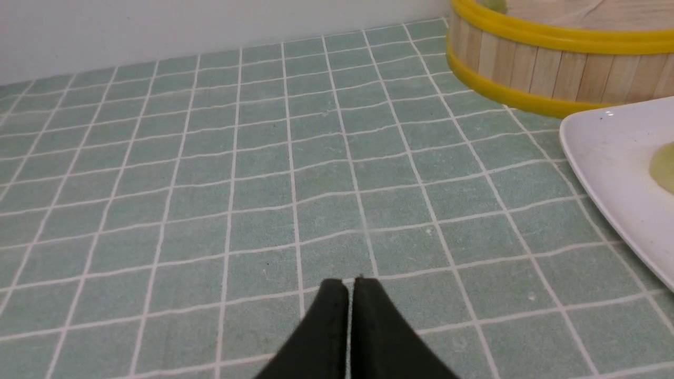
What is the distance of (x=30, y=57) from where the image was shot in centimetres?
51.0

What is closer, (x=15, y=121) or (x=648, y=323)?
(x=648, y=323)

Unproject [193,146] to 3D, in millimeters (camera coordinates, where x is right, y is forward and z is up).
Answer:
(-123, 402, 41)

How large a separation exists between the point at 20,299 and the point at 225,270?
12.4cm

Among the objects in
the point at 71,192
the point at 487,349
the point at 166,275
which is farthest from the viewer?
the point at 71,192

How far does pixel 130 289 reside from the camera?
291 millimetres

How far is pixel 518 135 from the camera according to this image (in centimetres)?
38.1

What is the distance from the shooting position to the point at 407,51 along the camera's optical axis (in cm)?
50.9

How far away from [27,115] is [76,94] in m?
0.049

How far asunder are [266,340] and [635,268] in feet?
0.701

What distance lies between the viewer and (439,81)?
1.498ft

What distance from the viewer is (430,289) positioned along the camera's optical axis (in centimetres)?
27.5

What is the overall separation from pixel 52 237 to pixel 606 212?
14.16 inches

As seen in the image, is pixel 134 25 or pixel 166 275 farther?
pixel 134 25

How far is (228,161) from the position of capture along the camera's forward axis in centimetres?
38.3

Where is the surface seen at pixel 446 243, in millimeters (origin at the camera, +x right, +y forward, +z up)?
(68, 301, -30)

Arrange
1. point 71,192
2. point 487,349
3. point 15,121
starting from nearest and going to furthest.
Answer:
point 487,349 → point 71,192 → point 15,121

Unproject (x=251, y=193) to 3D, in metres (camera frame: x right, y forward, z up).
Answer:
(-0.065, 0.351, 0.001)

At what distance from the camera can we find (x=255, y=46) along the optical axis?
0.548 metres

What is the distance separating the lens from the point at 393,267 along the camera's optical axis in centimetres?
28.9

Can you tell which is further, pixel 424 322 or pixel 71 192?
pixel 71 192

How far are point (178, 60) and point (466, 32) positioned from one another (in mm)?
311

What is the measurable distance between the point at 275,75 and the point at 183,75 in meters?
0.100
